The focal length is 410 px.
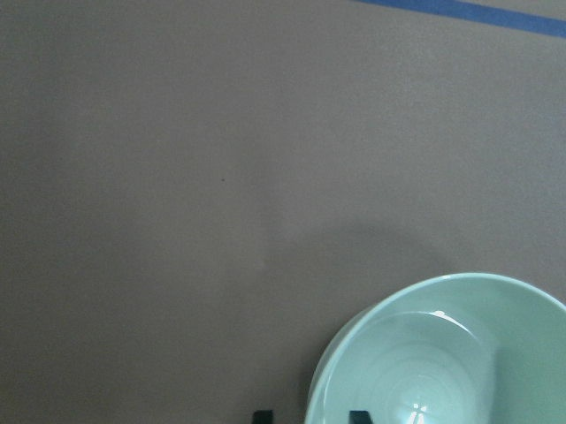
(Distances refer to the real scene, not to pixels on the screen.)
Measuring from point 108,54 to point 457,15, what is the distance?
0.541ft

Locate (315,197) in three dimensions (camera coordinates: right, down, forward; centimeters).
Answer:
(1.4, -0.7, 18.0)

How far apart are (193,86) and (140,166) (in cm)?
4.2

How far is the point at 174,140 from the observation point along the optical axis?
17.5cm

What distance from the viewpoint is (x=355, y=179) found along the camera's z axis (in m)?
0.184

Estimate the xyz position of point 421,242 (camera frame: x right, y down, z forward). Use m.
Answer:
(0.062, 0.013, 0.184)

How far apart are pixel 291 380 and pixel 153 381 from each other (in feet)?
0.181

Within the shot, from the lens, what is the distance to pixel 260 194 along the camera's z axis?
177mm

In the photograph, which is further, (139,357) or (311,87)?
(311,87)

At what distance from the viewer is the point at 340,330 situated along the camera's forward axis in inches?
6.85

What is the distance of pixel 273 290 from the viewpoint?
17.3cm

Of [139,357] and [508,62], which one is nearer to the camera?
[139,357]

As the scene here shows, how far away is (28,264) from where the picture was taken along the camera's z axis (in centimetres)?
16.1

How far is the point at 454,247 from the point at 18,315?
183mm

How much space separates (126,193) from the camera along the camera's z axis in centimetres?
17.0

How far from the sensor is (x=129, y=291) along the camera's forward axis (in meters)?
0.165

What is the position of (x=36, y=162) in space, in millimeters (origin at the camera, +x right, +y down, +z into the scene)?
(-100, -21, 166)

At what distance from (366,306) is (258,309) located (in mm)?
46

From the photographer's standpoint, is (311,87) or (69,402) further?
(311,87)

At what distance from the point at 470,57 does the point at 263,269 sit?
0.467 feet

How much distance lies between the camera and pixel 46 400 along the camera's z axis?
0.156 meters
